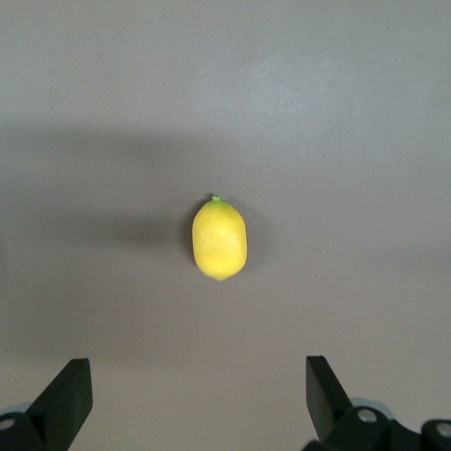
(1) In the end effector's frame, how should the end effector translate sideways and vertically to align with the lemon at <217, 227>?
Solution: 0.3 inches to the right and 1.4 inches up
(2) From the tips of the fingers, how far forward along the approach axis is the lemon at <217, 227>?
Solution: 8.7 inches
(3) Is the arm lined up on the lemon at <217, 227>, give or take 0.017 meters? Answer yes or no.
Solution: no
